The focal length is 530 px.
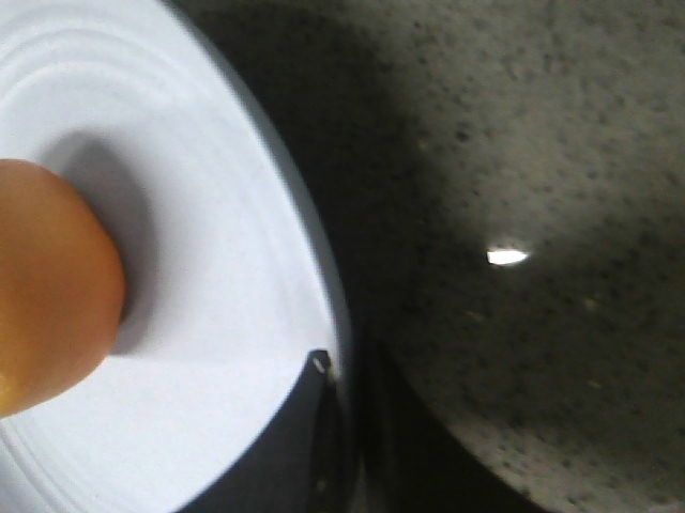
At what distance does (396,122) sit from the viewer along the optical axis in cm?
13.1

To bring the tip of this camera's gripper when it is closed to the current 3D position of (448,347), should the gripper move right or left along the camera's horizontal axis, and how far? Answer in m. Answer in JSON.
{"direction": "right", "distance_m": 0.025}

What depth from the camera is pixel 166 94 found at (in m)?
0.136

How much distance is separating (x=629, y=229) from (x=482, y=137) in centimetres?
3.6

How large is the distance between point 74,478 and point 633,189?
197 millimetres

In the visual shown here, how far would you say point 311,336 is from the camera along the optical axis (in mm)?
129

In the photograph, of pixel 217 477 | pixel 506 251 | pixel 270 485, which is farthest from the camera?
pixel 217 477

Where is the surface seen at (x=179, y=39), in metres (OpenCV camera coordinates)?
(-0.038, -0.049, 0.127)

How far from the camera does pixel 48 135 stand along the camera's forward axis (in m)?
0.167

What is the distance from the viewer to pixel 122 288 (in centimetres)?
15.9

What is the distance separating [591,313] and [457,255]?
0.103ft

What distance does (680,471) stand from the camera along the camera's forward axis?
110 millimetres

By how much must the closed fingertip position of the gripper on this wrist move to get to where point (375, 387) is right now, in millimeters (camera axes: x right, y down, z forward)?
(3, -7, -23)

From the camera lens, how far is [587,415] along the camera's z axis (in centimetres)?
11.9

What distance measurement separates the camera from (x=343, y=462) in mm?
85

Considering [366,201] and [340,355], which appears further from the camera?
[366,201]

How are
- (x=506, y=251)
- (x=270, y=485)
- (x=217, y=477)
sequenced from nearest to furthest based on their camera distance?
(x=270, y=485) < (x=506, y=251) < (x=217, y=477)

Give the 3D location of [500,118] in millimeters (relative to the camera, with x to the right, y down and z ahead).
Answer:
(36, -28, 119)

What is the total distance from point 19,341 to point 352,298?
0.083 m

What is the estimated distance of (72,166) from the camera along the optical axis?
0.165 metres

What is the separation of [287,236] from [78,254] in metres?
0.062

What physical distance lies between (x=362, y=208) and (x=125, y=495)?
0.408ft

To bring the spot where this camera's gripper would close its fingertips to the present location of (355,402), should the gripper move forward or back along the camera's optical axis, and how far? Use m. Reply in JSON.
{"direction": "back", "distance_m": 0.020}

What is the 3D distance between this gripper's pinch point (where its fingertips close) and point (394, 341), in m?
0.028

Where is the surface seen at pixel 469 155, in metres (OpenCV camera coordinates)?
(0.030, -0.021, 0.123)

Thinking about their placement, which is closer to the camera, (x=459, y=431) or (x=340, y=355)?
(x=340, y=355)
